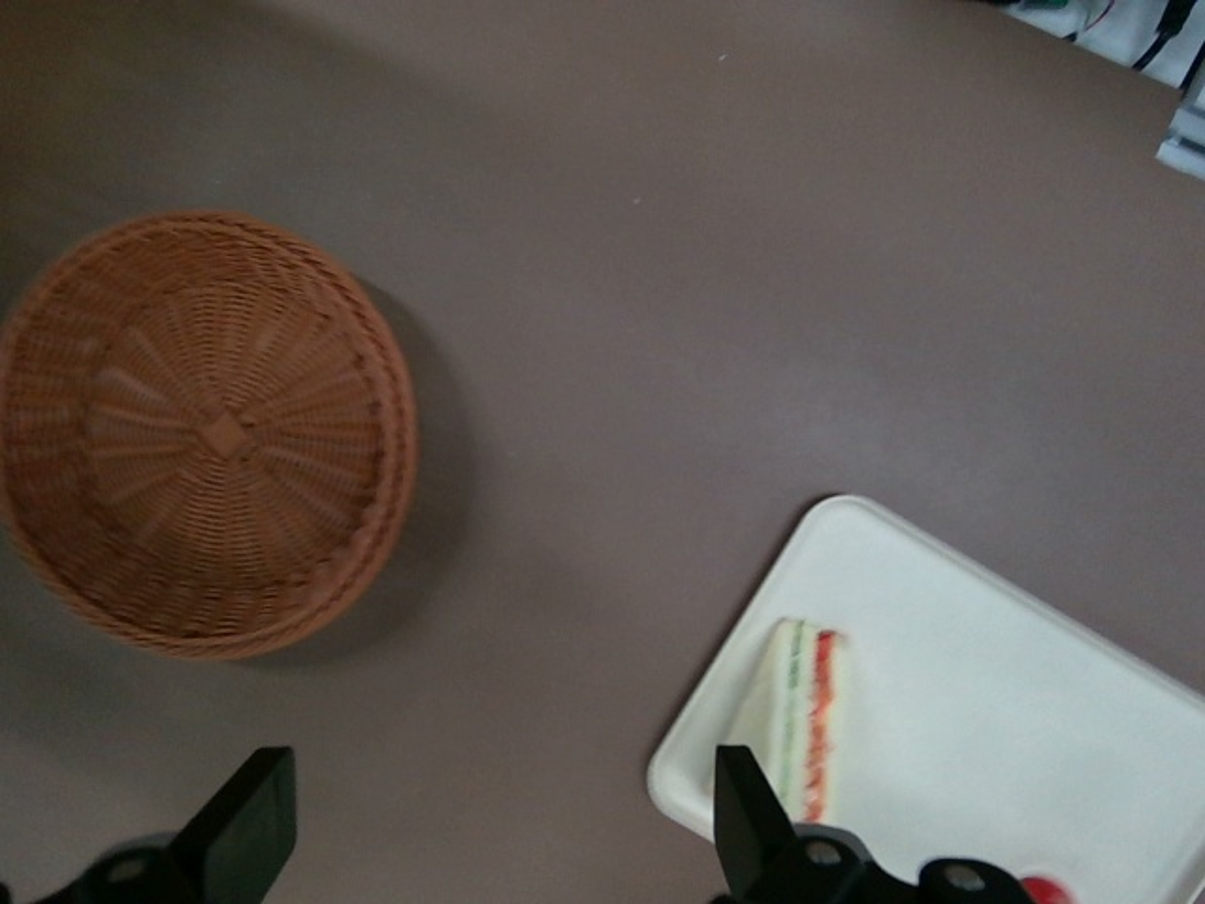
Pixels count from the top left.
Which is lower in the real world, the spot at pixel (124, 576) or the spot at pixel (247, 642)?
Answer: It's the spot at pixel (124, 576).
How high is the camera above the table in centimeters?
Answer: It's 51.3cm up.
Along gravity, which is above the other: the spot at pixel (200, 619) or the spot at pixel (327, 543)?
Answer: It's the spot at pixel (200, 619).
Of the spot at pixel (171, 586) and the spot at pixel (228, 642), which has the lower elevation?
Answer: It's the spot at pixel (171, 586).
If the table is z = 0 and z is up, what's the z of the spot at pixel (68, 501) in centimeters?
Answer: Its height is 2.7cm.
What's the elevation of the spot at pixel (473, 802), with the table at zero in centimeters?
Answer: It's 0.0cm up.
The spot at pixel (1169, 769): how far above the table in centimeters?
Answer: Its height is 0.0cm.
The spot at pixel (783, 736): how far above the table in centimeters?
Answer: It's 4.9cm up.
